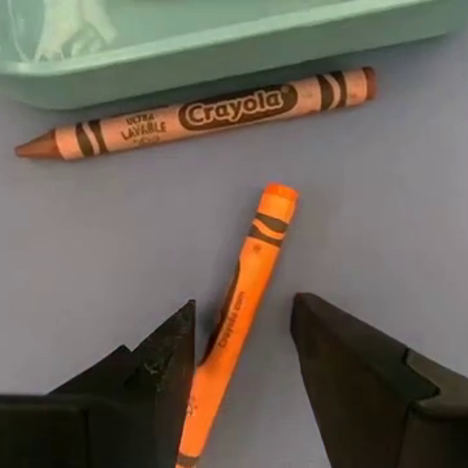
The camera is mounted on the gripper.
**Question:** To move the orange crayon located at <273, 221> onto the spot of the tan crayon located at <196, 115> by the shortest path, which way does it go in the image, left or right?
**Answer:** left

**Question:** To move the tan crayon located at <196, 115> onto the spot of the orange crayon located at <273, 221> by the shortest path, which way does it go in the image, right or left?
**Answer:** right

